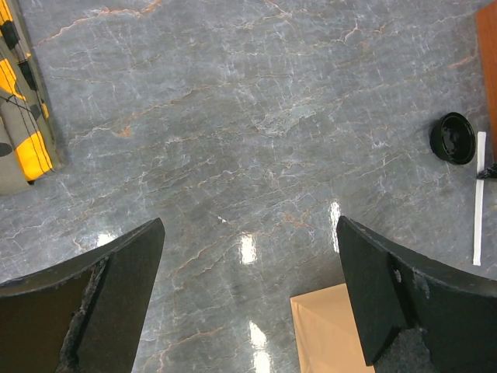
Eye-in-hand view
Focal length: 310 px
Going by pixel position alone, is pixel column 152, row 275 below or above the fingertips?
below
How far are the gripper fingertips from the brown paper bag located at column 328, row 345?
246mm
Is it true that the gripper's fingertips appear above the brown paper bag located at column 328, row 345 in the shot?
yes
